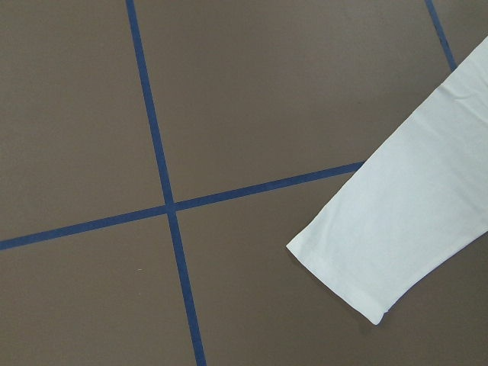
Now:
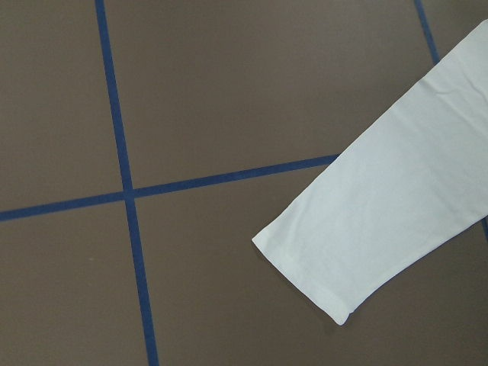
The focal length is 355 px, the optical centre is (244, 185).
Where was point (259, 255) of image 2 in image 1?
[294, 260]
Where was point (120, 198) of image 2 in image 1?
[163, 212]
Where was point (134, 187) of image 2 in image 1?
[175, 200]
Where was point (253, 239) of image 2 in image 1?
[288, 246]
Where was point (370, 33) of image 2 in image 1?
[387, 45]
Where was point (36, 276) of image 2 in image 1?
[89, 288]
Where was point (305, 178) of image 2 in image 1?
[333, 186]
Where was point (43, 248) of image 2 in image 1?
[95, 261]
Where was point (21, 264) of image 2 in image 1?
[76, 277]
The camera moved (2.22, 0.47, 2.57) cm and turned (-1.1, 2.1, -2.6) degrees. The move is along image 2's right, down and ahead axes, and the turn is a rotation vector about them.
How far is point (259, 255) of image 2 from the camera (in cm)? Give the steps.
In image 1: (294, 260)
Lens distortion: small
Corrected for the turn = (294, 260) rotated by (1.1, -2.1, 2.6) degrees = (277, 254)
Parallax in x = 277 − 259 = 18 px
Pixels from centre = 277 − 244 = 33 px
Depth = (focal length × move right − pixels from centre × move ahead) / parallax = (355 × 2.22 − 33 × 2.57) / 18 = (788.1 − 84.81) / 18 = 703.29 / 18 = 39.1 cm
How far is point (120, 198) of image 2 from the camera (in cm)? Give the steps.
In image 1: (163, 212)
Lens distortion: small
Corrected for the turn = (163, 212) rotated by (1.1, -2.1, 2.6) degrees = (148, 201)
Parallax in x = 148 − 120 = 28 px
Pixels from centre = 148 − 244 = -96 px
Depth = (focal length × move right − pixels from centre × move ahead) / parallax = (355 × 2.22 − (-96) × 2.57) / 28 = (788.1 − (-246.72)) / 28 = 1034.82 / 28 = 37.0 cm
